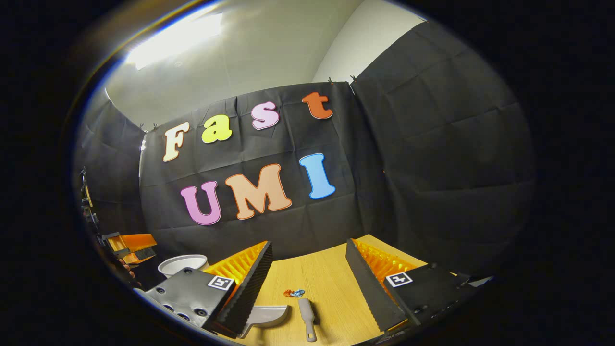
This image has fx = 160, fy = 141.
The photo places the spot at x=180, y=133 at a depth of 76.3 cm.
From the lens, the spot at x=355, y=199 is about 100.5 cm away.
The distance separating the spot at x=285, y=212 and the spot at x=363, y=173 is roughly 59.9 cm.
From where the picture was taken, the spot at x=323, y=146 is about 102.2 cm away.
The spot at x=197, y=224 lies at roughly 82.4 cm from the camera.
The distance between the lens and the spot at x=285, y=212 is 94.7 cm.
